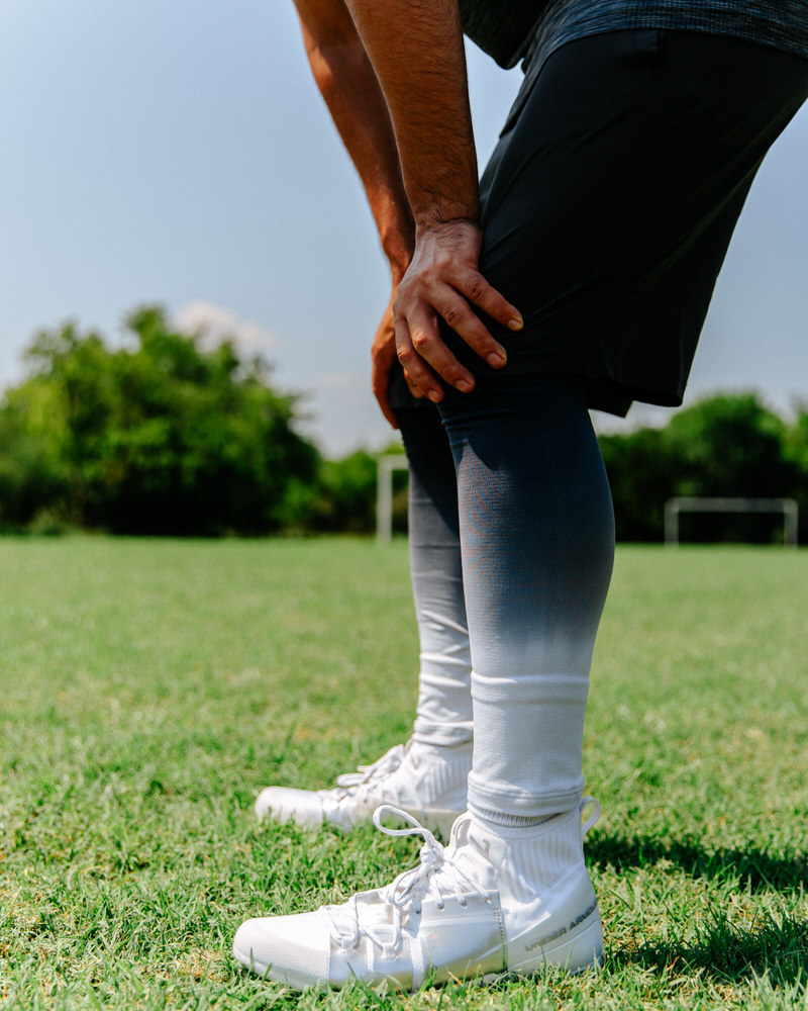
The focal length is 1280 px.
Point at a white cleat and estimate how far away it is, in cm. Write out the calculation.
Pixel: (445, 913)
Opposite edges: (239, 958), (591, 883)
Size in pixels = √((591 − 239)² + (958 − 883)²) = 360 px
Physical size ≈ 28.7 cm
Distance = focal length × physical size ÷ size in pixels = 1280 × 28.7 ÷ 360 = 102.0 cm
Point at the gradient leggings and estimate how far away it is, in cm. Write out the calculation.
Pixel: (508, 585)
Opposite edges: (505, 379), (514, 822)
Size in pixels = √((514 − 505)² + (822 − 379)²) = 443 px
Physical size ≈ 35.8 cm
Distance = focal length × physical size ÷ size in pixels = 1280 × 35.8 ÷ 443 = 103.4 cm
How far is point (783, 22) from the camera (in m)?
0.995
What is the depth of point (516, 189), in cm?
103.0
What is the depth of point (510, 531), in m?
1.030
